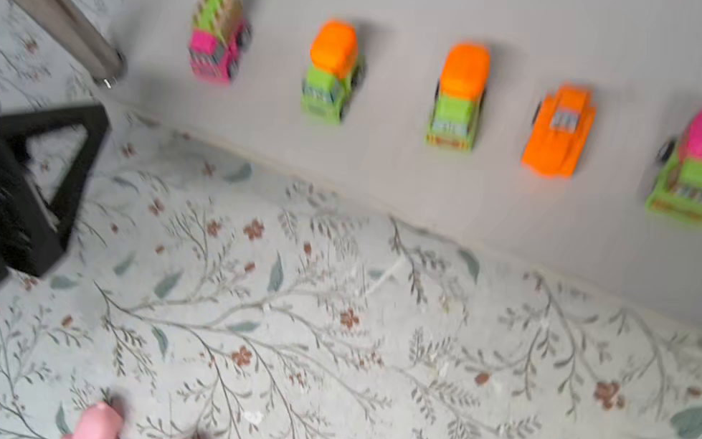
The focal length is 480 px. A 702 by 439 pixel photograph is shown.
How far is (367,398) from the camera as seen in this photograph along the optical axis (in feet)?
1.110

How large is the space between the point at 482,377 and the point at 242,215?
0.726ft

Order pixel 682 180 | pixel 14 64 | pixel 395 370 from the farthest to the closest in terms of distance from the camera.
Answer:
pixel 14 64 > pixel 395 370 > pixel 682 180

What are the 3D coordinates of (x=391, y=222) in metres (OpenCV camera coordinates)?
(0.030, 0.005, 0.377)

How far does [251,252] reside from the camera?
38.7 centimetres

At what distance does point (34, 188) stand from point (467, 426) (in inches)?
11.31

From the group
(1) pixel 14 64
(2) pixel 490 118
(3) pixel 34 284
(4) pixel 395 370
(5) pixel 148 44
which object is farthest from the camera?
(1) pixel 14 64

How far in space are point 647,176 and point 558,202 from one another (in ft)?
0.162

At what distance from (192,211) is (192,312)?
0.268 ft

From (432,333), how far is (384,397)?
5.5 centimetres

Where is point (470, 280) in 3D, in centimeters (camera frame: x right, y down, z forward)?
(8.5, 4.3, 35.4)

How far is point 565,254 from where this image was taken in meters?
0.285

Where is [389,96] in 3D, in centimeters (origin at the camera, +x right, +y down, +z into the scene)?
(2.3, -7.3, 33.5)

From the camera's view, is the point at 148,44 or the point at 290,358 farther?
the point at 148,44

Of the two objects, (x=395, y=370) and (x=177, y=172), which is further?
(x=177, y=172)

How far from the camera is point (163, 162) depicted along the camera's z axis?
427mm

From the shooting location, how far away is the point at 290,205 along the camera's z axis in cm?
39.5

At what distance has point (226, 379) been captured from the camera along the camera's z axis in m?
0.358

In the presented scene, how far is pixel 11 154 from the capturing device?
0.198 m

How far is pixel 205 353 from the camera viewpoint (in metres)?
0.367

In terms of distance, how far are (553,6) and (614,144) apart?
9.5cm

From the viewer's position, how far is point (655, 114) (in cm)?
30.2

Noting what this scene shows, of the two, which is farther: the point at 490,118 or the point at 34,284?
the point at 34,284
